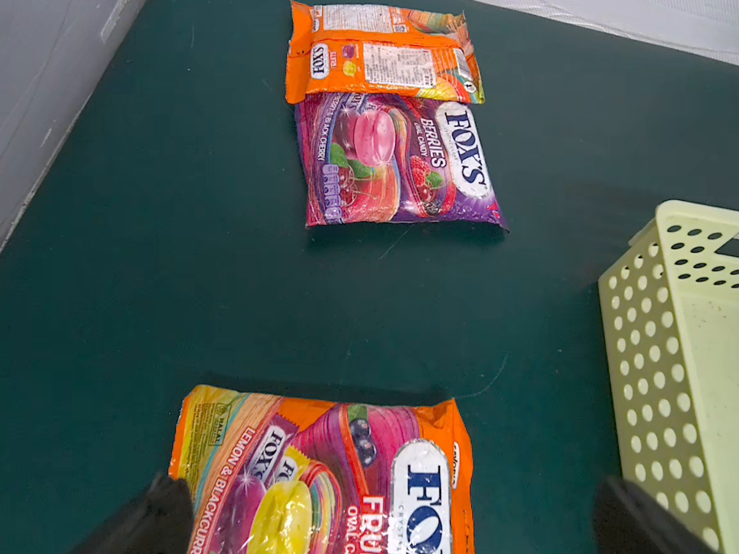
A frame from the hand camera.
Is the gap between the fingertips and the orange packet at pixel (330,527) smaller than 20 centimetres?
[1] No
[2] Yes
[2] Yes

